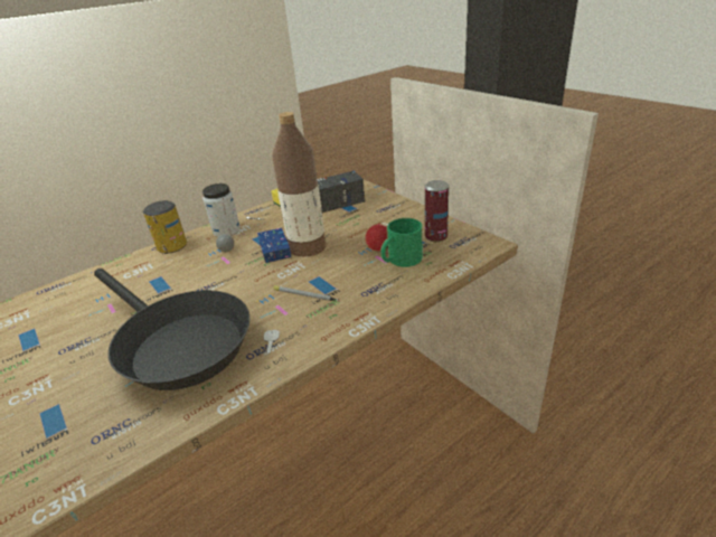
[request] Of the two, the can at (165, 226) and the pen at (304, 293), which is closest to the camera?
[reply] The nearer to the camera, of the can at (165, 226) and the pen at (304, 293), is the pen.
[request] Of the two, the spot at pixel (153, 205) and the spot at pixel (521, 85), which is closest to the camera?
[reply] The nearer to the camera, of the spot at pixel (153, 205) and the spot at pixel (521, 85), is the spot at pixel (153, 205).
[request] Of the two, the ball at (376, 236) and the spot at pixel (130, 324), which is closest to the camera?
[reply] The nearer to the camera, of the ball at (376, 236) and the spot at pixel (130, 324), is the spot at pixel (130, 324).
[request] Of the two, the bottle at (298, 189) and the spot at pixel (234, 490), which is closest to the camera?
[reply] The nearer to the camera, of the bottle at (298, 189) and the spot at pixel (234, 490), is the bottle at (298, 189).
